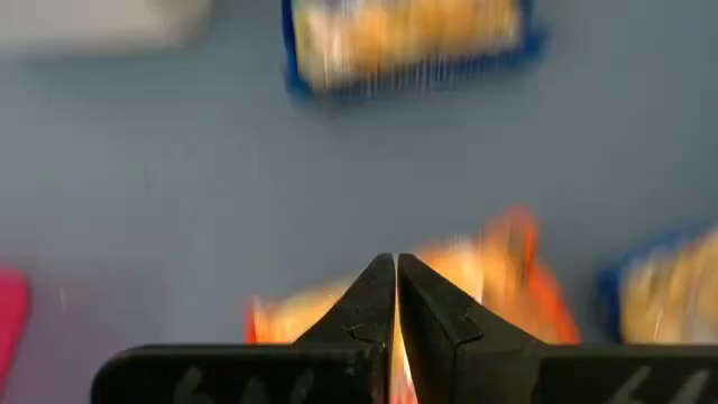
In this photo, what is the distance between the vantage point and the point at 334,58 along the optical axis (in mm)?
183

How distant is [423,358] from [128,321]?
17.9 centimetres

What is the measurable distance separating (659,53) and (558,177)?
8.5cm

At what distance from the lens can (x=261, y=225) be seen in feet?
0.627

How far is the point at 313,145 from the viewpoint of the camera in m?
0.200

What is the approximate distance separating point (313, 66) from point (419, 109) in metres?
0.059

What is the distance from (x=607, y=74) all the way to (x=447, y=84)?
3.14 inches

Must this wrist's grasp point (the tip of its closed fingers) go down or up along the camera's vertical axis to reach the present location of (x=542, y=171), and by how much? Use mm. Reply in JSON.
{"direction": "up", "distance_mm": 35}

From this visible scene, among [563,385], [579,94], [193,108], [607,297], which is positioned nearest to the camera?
[563,385]

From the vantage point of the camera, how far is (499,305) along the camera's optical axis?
0.123m

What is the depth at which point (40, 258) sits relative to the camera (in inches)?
8.27

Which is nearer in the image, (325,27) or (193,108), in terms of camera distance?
(325,27)

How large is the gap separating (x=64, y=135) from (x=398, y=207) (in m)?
0.224

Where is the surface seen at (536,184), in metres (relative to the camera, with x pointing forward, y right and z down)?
(0.172, 0.083, -0.010)

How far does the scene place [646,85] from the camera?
17.7cm

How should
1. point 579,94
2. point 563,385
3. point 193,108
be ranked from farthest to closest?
point 193,108, point 579,94, point 563,385

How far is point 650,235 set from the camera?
0.515ft

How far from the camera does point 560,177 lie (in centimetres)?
17.1

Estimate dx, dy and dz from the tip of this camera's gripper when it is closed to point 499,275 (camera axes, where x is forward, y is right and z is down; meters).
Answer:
(0.018, 0.038, 0.006)

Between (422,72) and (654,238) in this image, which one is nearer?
(654,238)

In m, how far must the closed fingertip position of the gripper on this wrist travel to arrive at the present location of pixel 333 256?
0.074

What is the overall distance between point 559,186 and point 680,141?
0.059 meters

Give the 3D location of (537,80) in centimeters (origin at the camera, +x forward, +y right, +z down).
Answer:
(18.8, 9.2, -6.5)

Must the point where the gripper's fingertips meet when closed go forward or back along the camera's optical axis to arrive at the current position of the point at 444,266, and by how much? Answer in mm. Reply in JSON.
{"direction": "forward", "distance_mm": 20}

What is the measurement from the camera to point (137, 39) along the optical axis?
24.9cm

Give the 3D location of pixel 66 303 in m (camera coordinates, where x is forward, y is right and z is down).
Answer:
(0.198, -0.163, 0.054)

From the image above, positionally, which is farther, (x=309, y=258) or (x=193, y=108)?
(x=193, y=108)
